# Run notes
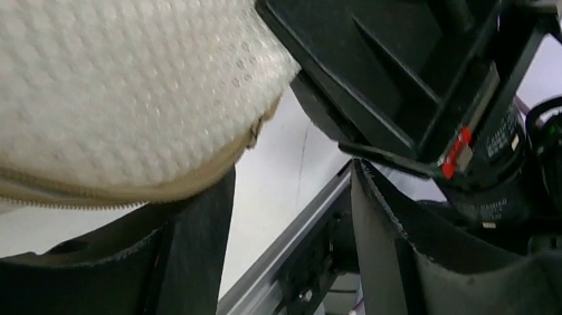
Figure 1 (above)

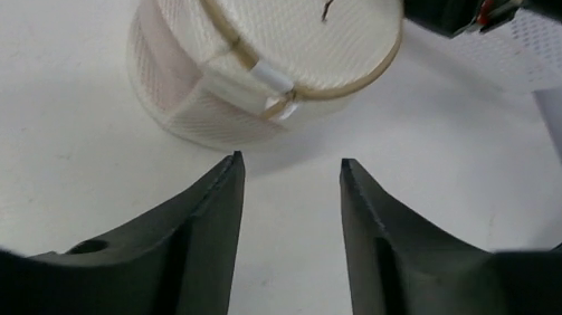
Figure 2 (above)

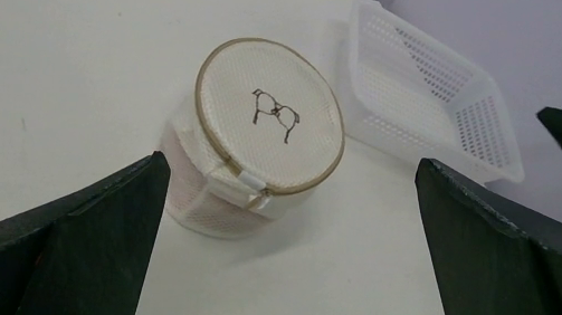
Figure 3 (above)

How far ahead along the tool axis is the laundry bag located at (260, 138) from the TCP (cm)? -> Looking down the gripper's axis, the fingertips are behind the laundry bag located at (260, 138) by 15.3 centimeters.
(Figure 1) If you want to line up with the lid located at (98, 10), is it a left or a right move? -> To bring the tool in line with the lid located at (98, 10), nudge it left.
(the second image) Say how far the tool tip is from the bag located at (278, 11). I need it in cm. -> Measured at the fingertips, my distance to the bag located at (278, 11) is 12.5 centimeters.
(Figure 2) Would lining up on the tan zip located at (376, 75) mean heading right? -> yes
